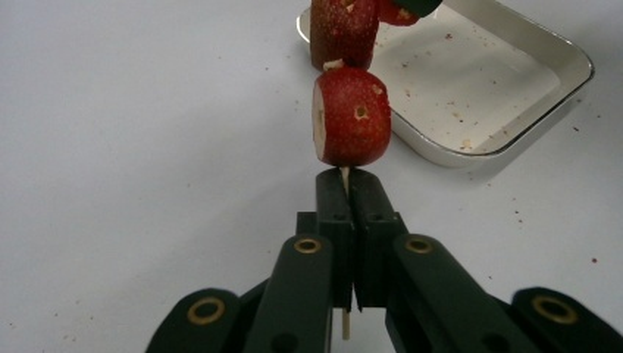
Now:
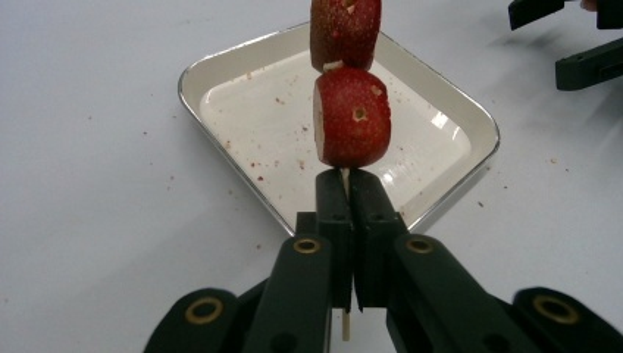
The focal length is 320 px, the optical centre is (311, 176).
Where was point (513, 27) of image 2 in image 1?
out of view
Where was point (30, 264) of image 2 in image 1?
[197, 161]
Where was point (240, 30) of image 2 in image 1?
out of view
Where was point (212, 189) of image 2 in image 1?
hidden
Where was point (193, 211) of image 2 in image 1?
hidden
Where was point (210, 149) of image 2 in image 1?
hidden
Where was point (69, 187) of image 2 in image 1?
[214, 107]
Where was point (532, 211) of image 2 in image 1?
out of view
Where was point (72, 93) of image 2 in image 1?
[199, 39]
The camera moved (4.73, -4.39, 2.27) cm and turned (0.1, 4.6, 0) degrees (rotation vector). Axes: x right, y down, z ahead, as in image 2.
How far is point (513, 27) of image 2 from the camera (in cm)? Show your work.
In image 1: out of view, so can't triangulate
Estimated depth ≈ 27.9 cm
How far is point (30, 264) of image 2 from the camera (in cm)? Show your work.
In image 1: (197, 161)
Lens distortion: small
With the camera's turn undone = (197, 161) rotated by (-0.1, -4.6, 0) degrees = (167, 161)
Disparity in x = 167 − 30 = 137 px
Pixels from centre = 167 − 311 = -144 px
Depth = (focal length × move right − pixels from centre × move ahead) / disparity = (320 × 4.73 − (-144) × 2.27) / 137 = (1513.6 − (-326.88)) / 137 = 1840.48 / 137 = 13.4 cm
